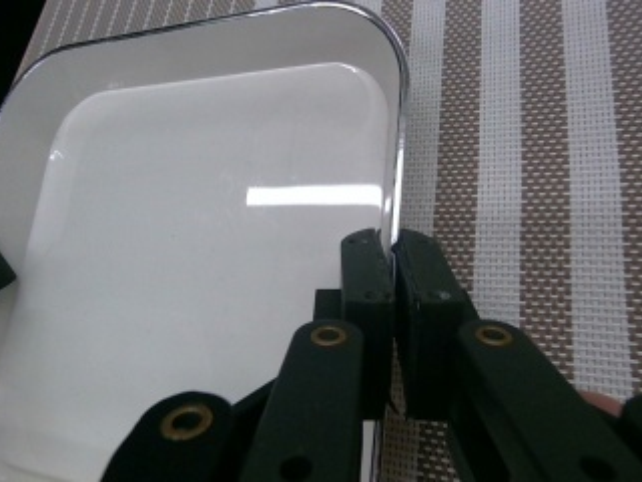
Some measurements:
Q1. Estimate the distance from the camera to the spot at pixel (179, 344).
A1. 12.7 cm

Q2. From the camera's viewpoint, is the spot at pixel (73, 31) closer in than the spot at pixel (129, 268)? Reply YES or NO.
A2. NO

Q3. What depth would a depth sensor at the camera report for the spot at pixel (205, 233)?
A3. 13.7 cm

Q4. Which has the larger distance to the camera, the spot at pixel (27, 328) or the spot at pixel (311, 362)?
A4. The spot at pixel (27, 328)

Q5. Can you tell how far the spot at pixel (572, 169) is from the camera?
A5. 10.7 cm

